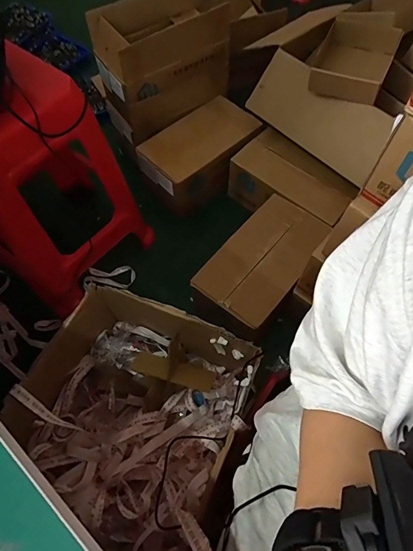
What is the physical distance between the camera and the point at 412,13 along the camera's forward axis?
1.07 metres

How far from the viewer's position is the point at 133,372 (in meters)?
0.77

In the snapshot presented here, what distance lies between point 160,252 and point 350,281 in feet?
3.15

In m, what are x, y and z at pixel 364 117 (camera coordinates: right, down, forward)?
(0.443, -0.443, 1.009)

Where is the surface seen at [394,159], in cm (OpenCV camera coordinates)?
(27.0, -16.6, 51.7)

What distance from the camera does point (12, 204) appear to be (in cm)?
73.8

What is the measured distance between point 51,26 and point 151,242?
4.023 ft

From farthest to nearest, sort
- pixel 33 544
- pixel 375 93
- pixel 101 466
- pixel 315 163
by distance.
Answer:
pixel 315 163 > pixel 375 93 > pixel 101 466 > pixel 33 544

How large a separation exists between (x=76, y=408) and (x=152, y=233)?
58.1 cm

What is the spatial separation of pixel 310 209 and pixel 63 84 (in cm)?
68.6

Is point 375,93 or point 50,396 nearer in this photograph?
point 50,396

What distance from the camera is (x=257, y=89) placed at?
1119 mm

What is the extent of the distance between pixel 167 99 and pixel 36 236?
0.63 m

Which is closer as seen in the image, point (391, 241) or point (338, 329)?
point (391, 241)

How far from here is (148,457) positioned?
704 millimetres

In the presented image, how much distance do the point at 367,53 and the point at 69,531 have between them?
1.21 metres

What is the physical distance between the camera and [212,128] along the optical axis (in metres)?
1.18

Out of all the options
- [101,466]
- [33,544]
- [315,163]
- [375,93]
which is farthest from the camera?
[315,163]

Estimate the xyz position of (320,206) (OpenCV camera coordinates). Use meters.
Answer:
(0.324, -0.195, 1.023)

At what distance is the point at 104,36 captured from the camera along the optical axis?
1.04 meters

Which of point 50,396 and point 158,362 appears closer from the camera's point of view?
point 50,396

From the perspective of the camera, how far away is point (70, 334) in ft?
2.35

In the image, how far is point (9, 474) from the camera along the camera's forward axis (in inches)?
8.96
